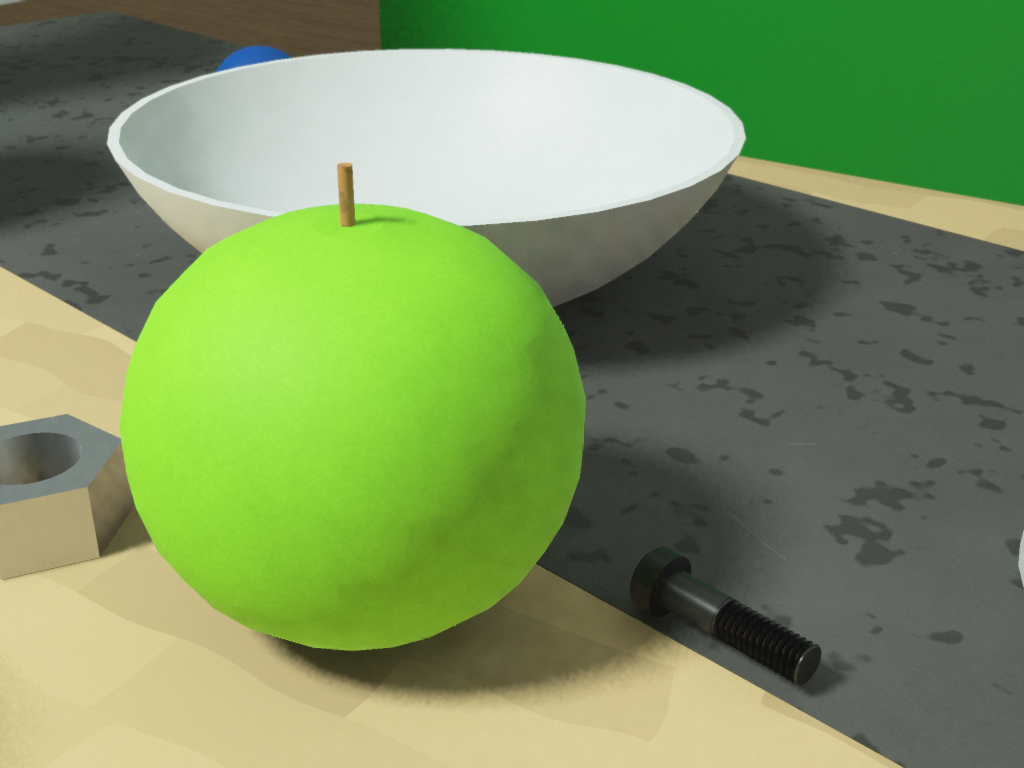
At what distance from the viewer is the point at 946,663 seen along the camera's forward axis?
0.724 ft

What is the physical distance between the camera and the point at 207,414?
0.184 m

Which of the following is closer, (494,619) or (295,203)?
(494,619)

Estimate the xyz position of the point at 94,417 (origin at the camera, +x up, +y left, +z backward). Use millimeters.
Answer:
(-8, 101, -298)

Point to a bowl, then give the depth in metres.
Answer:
[441, 151], 0.432 metres

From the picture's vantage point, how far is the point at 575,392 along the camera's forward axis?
0.683ft

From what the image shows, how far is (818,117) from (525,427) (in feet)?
2.318

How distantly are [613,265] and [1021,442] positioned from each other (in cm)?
10.8

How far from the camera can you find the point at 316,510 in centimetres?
18.1

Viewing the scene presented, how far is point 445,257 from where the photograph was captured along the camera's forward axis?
0.198 meters

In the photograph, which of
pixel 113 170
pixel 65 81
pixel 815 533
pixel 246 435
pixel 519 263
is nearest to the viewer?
pixel 246 435

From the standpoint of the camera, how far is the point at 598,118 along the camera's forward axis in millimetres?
418

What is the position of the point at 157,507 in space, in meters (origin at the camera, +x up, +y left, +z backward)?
(-0.020, 0.056, -0.194)

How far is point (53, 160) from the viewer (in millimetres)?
477

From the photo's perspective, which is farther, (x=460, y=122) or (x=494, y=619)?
(x=460, y=122)

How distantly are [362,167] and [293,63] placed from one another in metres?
0.042

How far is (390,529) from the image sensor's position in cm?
18.3

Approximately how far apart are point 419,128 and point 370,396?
27.0 cm
